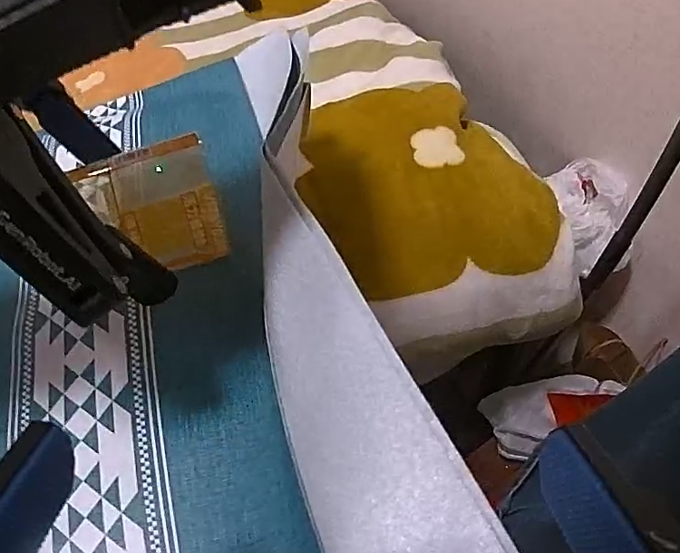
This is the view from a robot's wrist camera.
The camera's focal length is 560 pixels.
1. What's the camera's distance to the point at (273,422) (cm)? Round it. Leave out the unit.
21
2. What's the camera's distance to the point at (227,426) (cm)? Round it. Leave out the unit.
21
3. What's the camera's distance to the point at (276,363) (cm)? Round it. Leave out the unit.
18
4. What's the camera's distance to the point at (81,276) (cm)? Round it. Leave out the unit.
16
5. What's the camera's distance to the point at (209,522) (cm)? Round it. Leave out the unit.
18
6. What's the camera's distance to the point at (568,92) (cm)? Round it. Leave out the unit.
67
